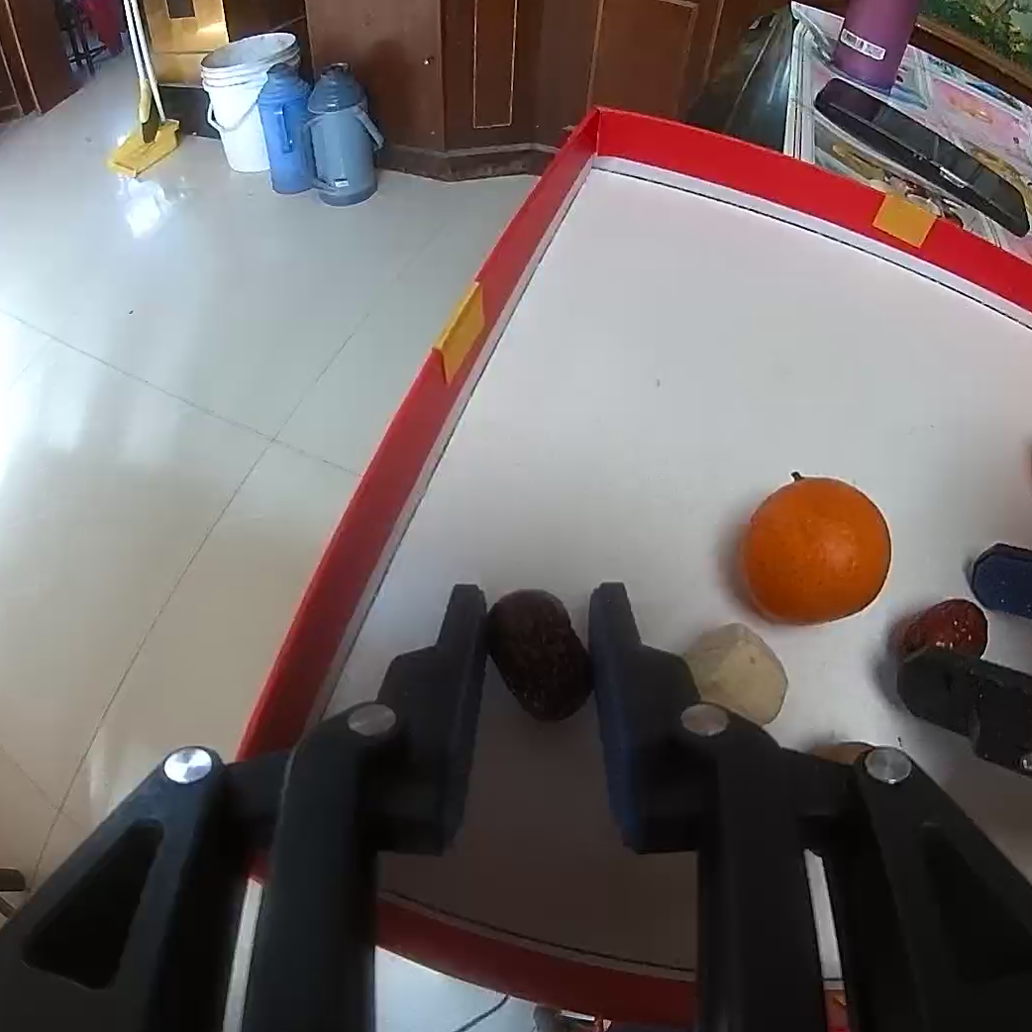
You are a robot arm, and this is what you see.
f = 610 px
1. For my lab report, what is the width of the dark red date seen at x=538, y=656?
1.7 centimetres
2. How much distance separates the camera from the dark red date seen at x=538, y=656?
10.7 centimetres
3. Okay, the black phone seen at x=920, y=152 versus the pale chunk seen at x=738, y=673: which one's closer to the camera?
the pale chunk
